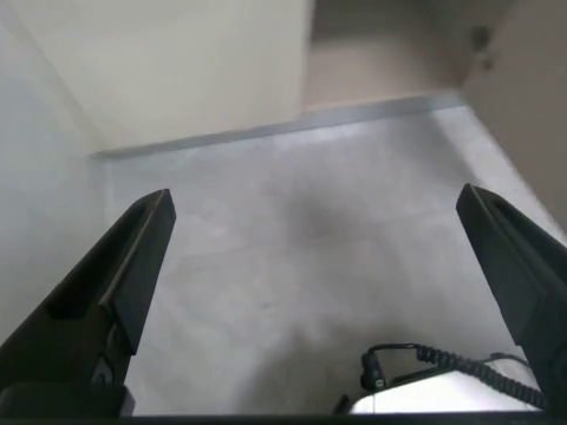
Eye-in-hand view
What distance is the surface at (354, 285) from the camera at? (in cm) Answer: Estimated at 76.2 centimeters.
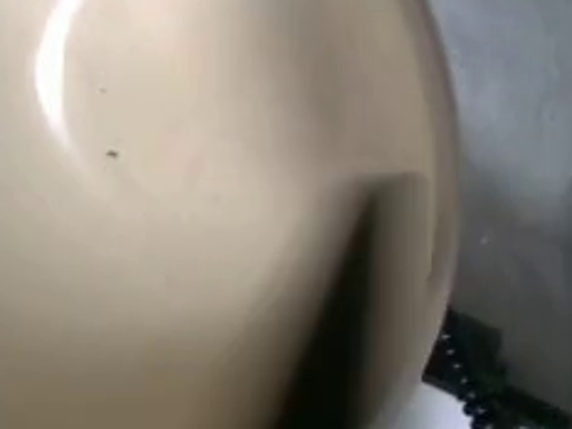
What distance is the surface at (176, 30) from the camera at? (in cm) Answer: Estimated at 16.6 centimeters.
